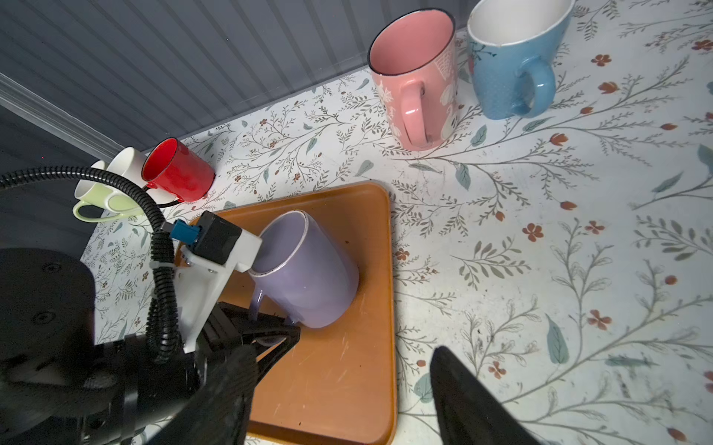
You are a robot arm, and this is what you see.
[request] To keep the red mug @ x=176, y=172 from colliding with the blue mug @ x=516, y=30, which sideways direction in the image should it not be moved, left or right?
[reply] Right.
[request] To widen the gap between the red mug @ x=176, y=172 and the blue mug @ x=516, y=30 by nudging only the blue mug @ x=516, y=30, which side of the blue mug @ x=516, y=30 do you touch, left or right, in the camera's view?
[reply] Left.
